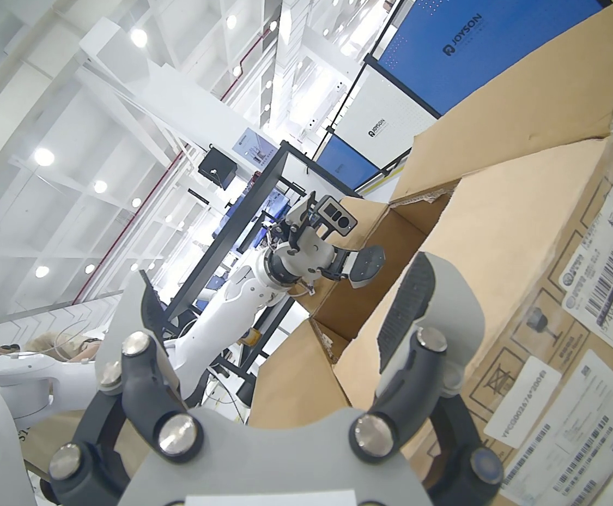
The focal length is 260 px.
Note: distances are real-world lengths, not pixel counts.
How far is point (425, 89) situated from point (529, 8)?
1.024 m

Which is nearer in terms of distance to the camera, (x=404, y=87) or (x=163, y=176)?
(x=404, y=87)

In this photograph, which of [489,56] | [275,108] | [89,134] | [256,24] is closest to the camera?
[489,56]

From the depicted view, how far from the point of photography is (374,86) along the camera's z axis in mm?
2819

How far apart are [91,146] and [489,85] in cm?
552.7

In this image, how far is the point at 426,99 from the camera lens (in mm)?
2625

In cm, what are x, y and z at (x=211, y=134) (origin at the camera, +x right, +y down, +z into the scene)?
(-149.3, -177.1, 389.3)

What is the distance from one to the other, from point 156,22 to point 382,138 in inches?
148.04

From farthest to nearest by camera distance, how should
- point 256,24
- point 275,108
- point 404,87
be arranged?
point 275,108
point 256,24
point 404,87

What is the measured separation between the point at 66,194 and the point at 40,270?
1340 mm

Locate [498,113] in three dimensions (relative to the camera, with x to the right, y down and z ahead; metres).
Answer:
(0.181, -0.129, 0.246)

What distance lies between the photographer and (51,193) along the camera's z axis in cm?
369.9

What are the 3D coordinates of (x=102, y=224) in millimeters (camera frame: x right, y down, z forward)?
(-3996, -509, 4801)

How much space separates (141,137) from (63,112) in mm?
1241

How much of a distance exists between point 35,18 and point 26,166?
6.236ft

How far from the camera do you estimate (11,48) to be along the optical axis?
2.512 m

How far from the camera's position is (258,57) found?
207.30 inches

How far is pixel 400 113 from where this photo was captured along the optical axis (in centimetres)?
293.8

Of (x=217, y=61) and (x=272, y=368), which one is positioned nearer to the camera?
(x=272, y=368)

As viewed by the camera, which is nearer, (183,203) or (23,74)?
(23,74)

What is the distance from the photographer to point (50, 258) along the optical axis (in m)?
4.134

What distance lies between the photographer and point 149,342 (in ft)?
0.249

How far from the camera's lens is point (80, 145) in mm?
3811
